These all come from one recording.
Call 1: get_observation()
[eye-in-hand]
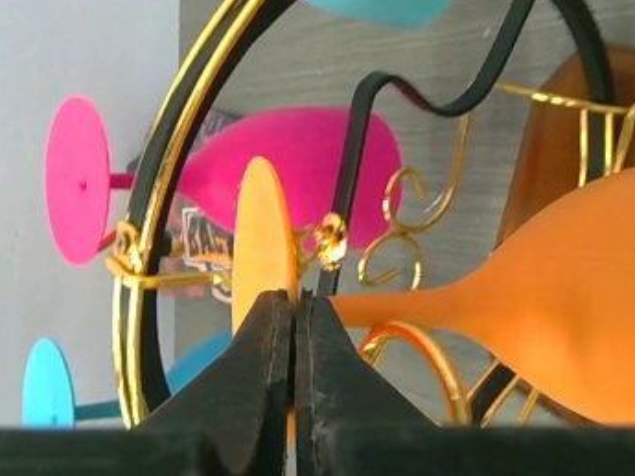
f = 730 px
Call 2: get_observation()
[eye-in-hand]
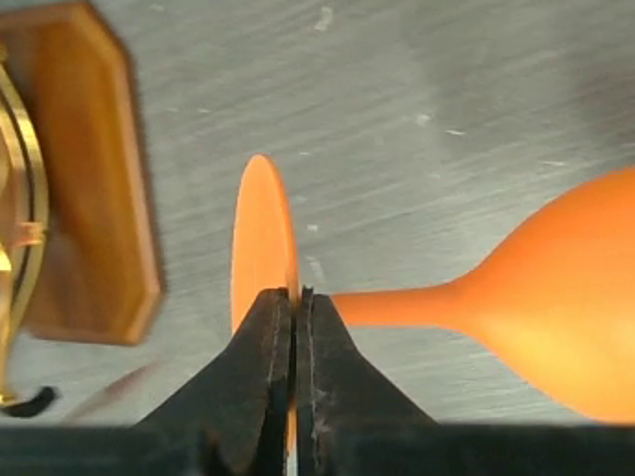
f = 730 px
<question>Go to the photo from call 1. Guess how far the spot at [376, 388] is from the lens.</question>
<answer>roughly 3.7 inches</answer>
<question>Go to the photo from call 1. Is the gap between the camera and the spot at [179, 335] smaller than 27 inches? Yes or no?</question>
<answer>no</answer>
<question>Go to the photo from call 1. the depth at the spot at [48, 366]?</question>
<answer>roughly 13.6 inches</answer>
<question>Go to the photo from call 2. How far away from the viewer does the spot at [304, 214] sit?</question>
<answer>roughly 15.9 inches</answer>
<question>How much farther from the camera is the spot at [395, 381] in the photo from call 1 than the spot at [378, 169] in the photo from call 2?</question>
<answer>7.3 inches</answer>
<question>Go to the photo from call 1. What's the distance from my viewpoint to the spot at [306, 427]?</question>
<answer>roughly 3.2 inches</answer>
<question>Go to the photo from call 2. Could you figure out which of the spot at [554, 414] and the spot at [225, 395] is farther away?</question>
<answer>the spot at [554, 414]</answer>
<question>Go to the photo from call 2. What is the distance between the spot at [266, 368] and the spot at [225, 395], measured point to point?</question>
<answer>roughly 0.4 inches</answer>
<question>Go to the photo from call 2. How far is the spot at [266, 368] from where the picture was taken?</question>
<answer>roughly 4.0 inches</answer>
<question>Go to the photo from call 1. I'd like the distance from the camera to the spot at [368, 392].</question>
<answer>roughly 3.7 inches</answer>
